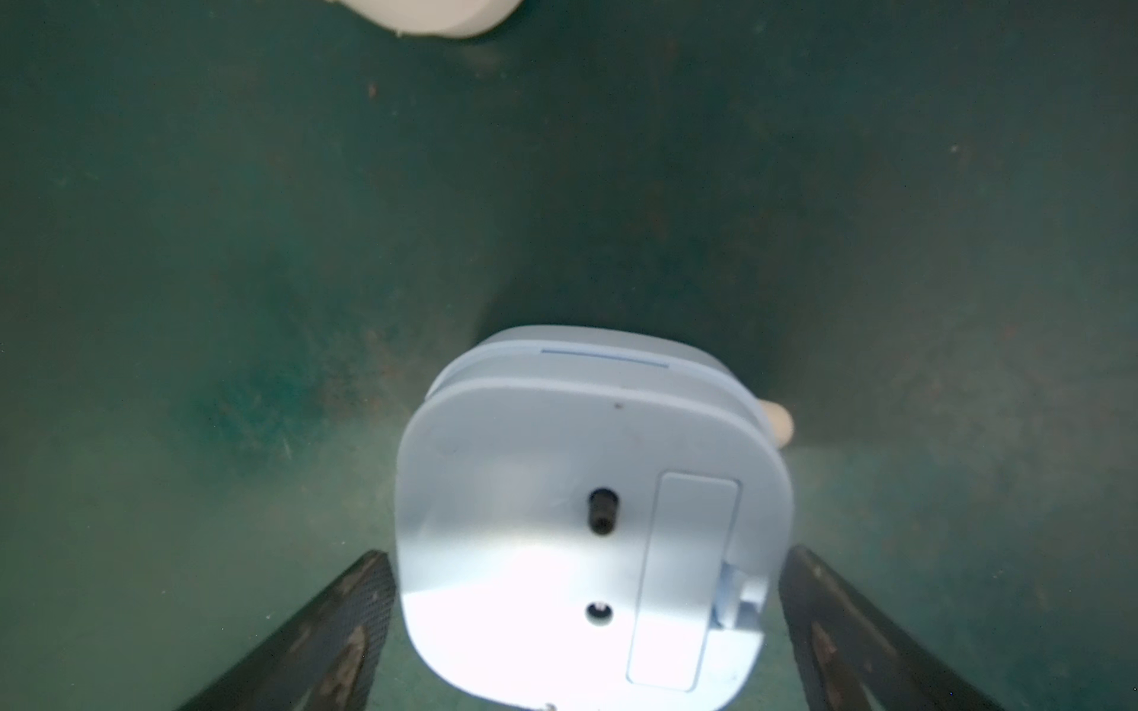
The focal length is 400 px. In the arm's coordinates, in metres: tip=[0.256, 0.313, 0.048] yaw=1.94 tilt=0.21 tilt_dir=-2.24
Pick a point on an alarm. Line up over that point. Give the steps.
Alarm: pixel (555, 492)
Going straight down, the gripper lands at: (579, 576)
Error right in the image: about -0.005 m
Error up in the image: about 0.022 m
Image right, in the arm's axes = (cos(yaw), sin(yaw)) = (cos(1.94), sin(1.94)) = (-0.361, 0.933)
Image up, in the arm's axes = (-sin(yaw), cos(yaw)) = (-0.933, -0.361)
Move = error right * image right + error up * image up = -0.005 * (-0.361, 0.933) + 0.022 * (-0.933, -0.361) = (-0.019, -0.013) m
New position = tip + move = (0.256, 0.313) + (-0.019, -0.013) = (0.237, 0.300) m
Length of the move = sqrt((-0.019)^2 + (-0.013)^2) = 0.023 m
Already lined up (within 0.02 m)? 0.023 >= 0.02, so no
